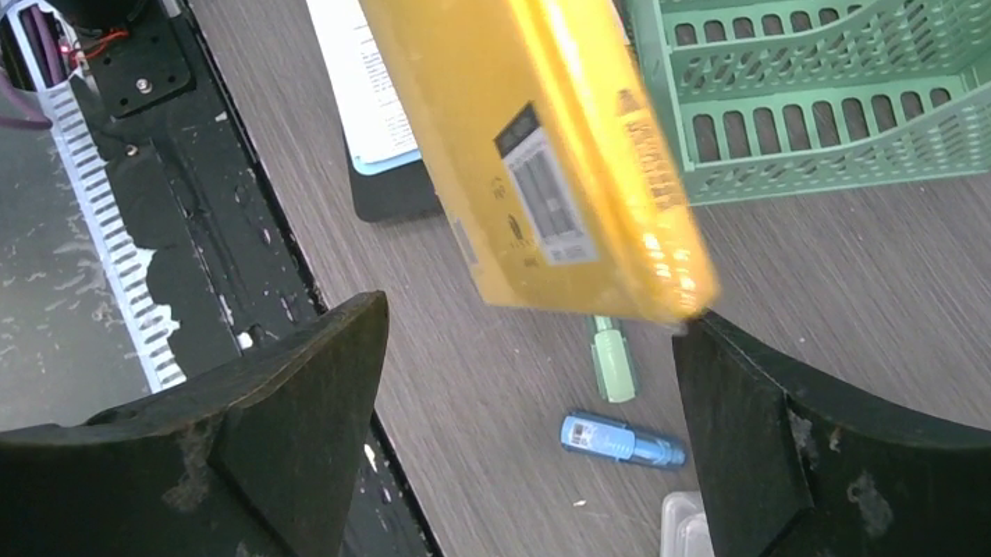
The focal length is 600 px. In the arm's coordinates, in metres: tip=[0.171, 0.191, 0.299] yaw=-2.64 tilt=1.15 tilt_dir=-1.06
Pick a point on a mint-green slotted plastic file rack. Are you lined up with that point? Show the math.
Mint-green slotted plastic file rack: at (880, 43)
Spot straight below the gripper: (534, 373)
Gap right in the picture: about 0.238 m
Gap up in the picture: about 0.220 m
Picture right, in the arm's axes = (cos(yaw), sin(yaw)) = (cos(-2.64), sin(-2.64)) = (-0.877, -0.481)
Picture up, in the arm's axes = (-sin(yaw), cos(yaw)) = (0.481, -0.877)
Move = gap right * picture right + gap up * picture up = 0.238 * (-0.877, -0.481) + 0.220 * (0.481, -0.877) = (-0.103, -0.307) m
New position = tip + move = (0.171, 0.191) + (-0.103, -0.307) = (0.068, -0.116) m
Distance to move = sqrt((-0.103)^2 + (-0.307)^2) = 0.324 m
Lined up (within 0.02 m)? 0.324 >= 0.02, so no
